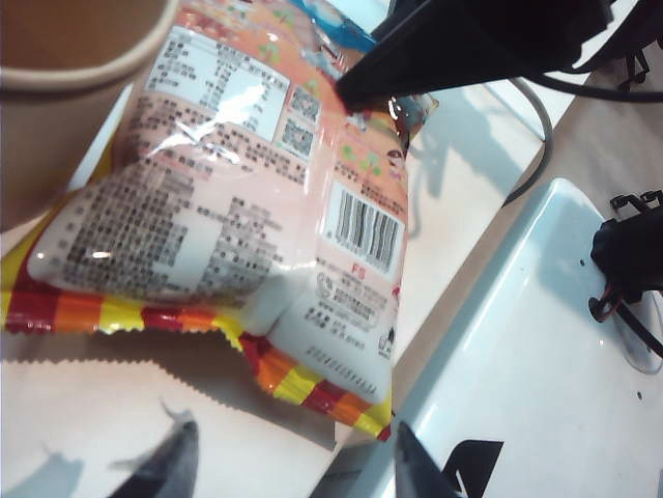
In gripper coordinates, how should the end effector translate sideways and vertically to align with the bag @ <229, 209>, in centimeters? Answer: 2.5 cm to the left and 2.1 cm up
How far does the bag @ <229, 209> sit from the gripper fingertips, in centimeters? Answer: 7.4 cm
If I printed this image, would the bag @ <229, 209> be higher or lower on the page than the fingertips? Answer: higher
